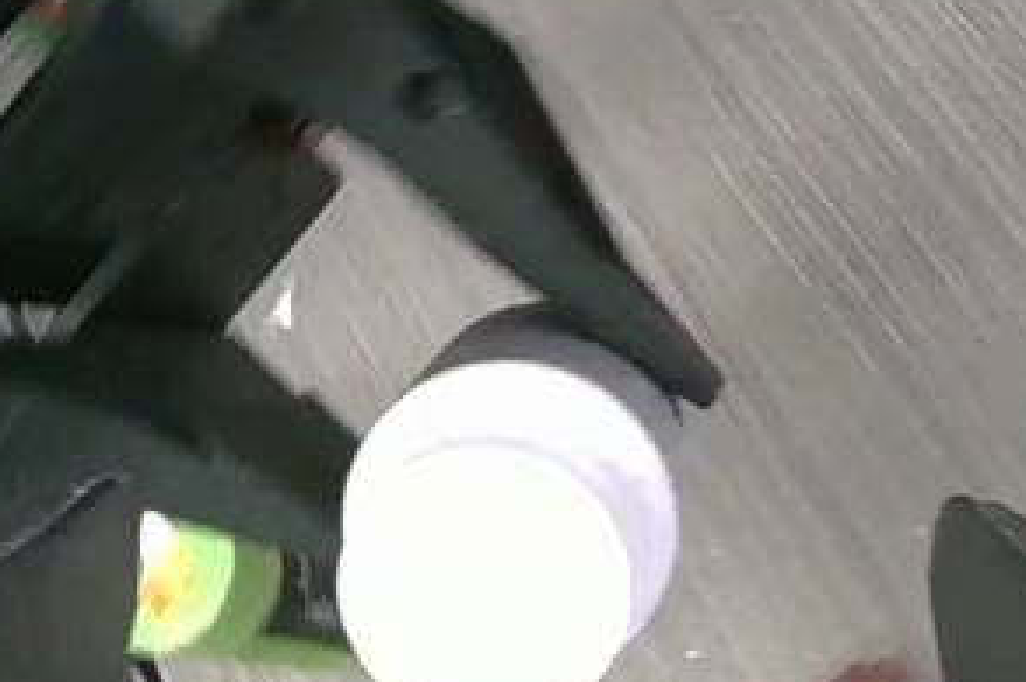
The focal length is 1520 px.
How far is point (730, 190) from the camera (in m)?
0.50
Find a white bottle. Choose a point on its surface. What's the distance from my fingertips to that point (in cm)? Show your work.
Where the fingertips would meet: pixel (520, 519), depth: about 14.9 cm
White bottle: pixel (505, 561), depth: about 20.0 cm
Forward = object depth - fingertip depth = 20.0 - 14.9 = 5.1 cm
Right of the fingertips: about -0.3 cm
Down from the fingertips: about 1.1 cm
Total distance = sqrt(forward^2 + right^2 + down^2) = sqrt(5.1^2 + (-0.3)^2 + 1.1^2) = 5.2 cm
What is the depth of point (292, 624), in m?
0.45
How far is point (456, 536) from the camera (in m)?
0.20
